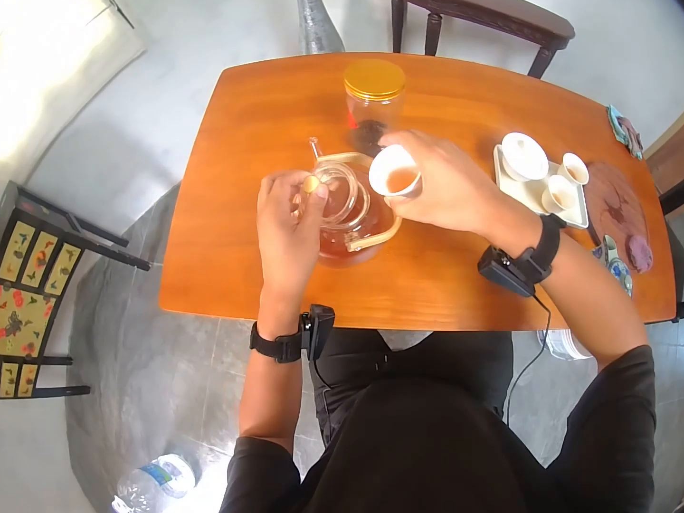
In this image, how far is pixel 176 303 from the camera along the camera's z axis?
44.3 centimetres

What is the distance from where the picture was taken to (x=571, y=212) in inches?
16.32

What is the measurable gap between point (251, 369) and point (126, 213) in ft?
4.895

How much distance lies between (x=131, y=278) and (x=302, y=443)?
4.026 ft

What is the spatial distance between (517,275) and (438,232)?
173mm

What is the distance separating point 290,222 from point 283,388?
188mm

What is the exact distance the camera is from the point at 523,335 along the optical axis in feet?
3.356

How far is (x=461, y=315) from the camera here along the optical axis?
1.303ft

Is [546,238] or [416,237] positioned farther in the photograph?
[416,237]

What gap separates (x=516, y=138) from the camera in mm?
395

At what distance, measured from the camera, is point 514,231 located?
0.229 meters

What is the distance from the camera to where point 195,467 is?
973 mm

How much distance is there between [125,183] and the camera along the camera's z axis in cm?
107.6

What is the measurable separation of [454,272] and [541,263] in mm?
192

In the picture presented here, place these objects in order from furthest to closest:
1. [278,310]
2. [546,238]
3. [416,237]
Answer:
[416,237] → [278,310] → [546,238]

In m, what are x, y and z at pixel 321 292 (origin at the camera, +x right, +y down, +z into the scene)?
(-0.030, 0.052, 0.423)

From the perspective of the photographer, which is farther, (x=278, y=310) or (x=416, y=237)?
(x=416, y=237)

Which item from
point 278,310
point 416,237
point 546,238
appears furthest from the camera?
point 416,237

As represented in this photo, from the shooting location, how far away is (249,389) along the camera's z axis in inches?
12.23

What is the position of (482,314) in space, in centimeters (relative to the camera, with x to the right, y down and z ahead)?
(21.3, 8.4, 39.7)

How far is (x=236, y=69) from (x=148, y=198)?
1.072 m

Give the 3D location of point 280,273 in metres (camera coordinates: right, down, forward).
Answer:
(-0.060, 0.017, 0.284)
